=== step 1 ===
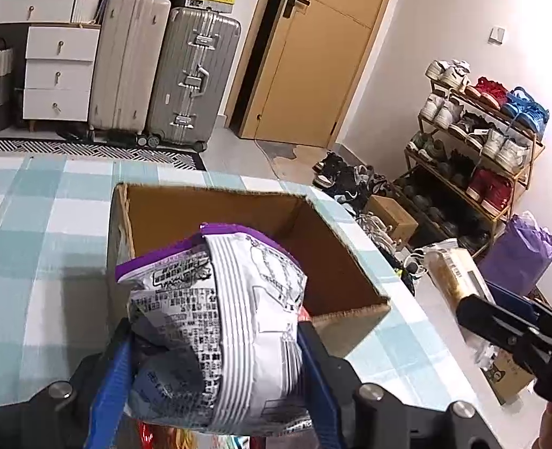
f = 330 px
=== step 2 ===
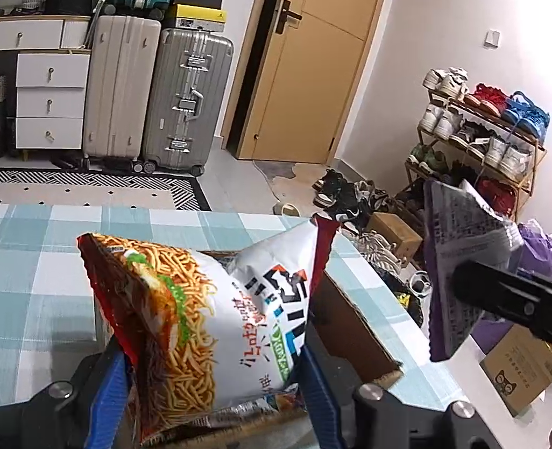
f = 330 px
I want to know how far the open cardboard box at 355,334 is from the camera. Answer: About 30.3 centimetres.
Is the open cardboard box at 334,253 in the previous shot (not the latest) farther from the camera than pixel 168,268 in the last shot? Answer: Yes.
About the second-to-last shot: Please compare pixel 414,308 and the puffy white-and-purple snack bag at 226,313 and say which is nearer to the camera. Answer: The puffy white-and-purple snack bag at 226,313.
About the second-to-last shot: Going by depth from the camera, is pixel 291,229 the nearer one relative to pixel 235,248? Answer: No.
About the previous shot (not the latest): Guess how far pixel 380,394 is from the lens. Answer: About 7.4 centimetres.
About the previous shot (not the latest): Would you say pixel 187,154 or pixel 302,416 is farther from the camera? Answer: Pixel 187,154.
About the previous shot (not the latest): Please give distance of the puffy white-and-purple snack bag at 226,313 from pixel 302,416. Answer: About 4.6 centimetres.
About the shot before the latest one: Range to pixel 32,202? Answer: About 39.3 centimetres.
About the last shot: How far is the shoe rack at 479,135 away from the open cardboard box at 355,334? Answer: About 179.9 centimetres.
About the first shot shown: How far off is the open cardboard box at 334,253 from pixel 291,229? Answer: About 8.0 centimetres.
